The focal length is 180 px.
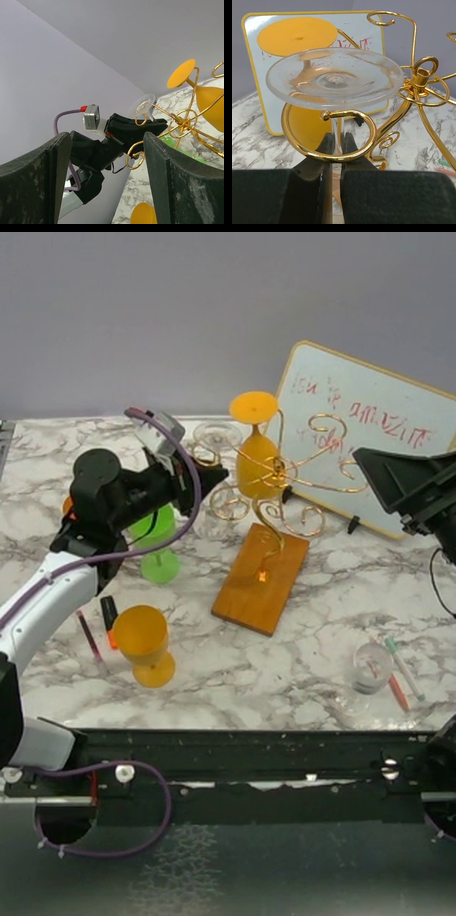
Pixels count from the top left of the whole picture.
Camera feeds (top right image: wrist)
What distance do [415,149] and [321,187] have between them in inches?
19.35

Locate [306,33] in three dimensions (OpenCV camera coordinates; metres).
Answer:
(-0.036, -0.076, 0.178)

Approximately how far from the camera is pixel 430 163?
0.476 metres

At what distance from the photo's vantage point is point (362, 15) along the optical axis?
1.578ft

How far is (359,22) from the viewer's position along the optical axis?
0.481 meters

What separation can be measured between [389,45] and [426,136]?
43.1 cm

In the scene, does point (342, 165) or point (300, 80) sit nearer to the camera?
point (342, 165)

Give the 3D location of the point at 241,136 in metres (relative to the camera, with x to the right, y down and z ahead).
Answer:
(-0.259, 0.063, 0.463)

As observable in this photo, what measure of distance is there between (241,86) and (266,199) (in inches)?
23.01

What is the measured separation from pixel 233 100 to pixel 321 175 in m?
0.564

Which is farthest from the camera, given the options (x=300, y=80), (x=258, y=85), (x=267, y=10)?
(x=267, y=10)

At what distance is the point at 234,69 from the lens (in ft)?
1.612

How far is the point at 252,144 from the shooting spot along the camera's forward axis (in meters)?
0.452

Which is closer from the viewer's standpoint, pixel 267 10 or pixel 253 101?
pixel 267 10

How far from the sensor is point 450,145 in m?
0.524

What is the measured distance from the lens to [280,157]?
43.9 cm

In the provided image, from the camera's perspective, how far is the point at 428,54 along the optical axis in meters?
0.696
